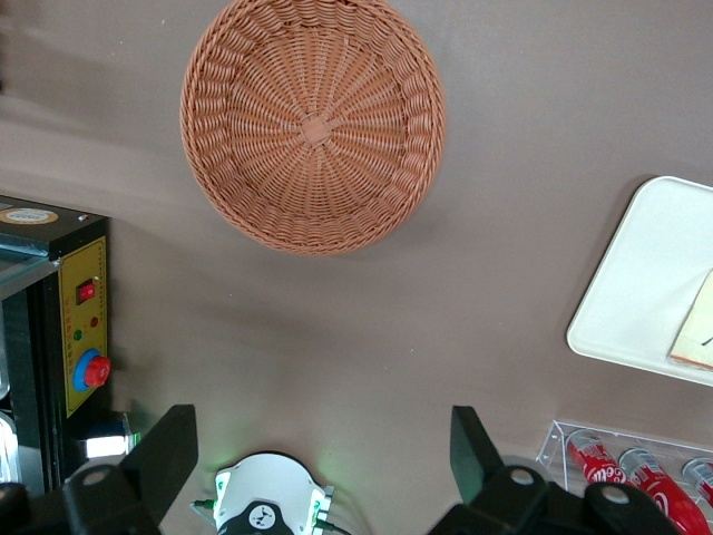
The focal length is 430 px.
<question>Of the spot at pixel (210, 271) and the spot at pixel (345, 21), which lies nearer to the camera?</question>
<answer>The spot at pixel (345, 21).</answer>
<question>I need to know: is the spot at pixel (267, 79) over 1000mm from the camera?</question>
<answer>Nope.</answer>
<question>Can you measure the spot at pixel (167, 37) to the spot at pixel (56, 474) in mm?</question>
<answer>587mm.</answer>
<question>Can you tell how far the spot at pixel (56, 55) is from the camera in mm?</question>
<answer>508mm.</answer>
